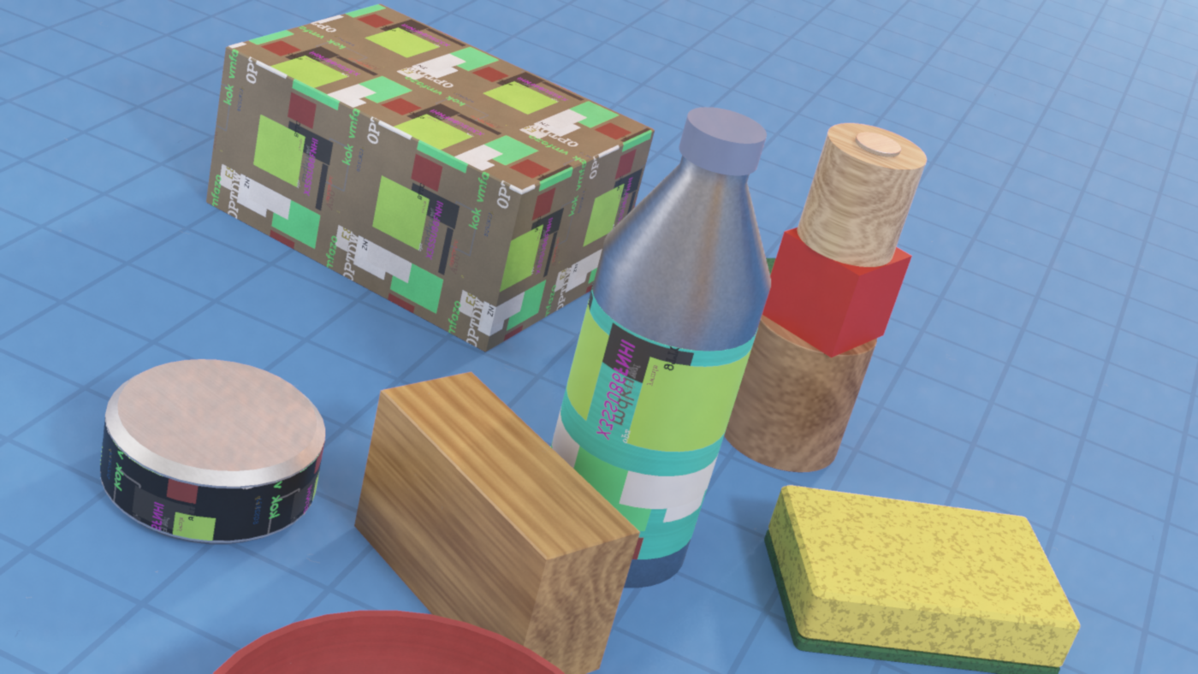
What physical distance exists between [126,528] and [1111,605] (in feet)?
1.394

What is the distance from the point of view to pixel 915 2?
1493 mm

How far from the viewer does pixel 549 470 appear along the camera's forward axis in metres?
0.643

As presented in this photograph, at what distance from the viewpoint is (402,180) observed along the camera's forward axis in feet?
2.710

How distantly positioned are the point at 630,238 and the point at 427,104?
238 millimetres

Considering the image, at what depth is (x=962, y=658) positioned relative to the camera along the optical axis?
703mm

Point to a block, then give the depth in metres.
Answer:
(493, 522), 0.619 metres

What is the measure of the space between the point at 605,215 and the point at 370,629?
0.352 metres

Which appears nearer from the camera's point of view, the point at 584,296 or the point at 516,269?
the point at 516,269

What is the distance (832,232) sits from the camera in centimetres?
75.3

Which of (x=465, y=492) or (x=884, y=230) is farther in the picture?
(x=884, y=230)

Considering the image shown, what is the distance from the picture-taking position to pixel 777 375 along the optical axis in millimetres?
784

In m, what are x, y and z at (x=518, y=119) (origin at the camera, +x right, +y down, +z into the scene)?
(-0.040, -0.108, 0.860)

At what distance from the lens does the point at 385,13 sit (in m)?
0.943

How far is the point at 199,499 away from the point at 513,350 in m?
0.227

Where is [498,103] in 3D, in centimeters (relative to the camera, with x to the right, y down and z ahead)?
(-5.0, -11.7, 87.1)

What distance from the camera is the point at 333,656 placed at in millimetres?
578

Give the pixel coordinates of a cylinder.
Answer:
(860, 198)

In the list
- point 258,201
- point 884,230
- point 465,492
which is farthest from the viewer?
point 258,201
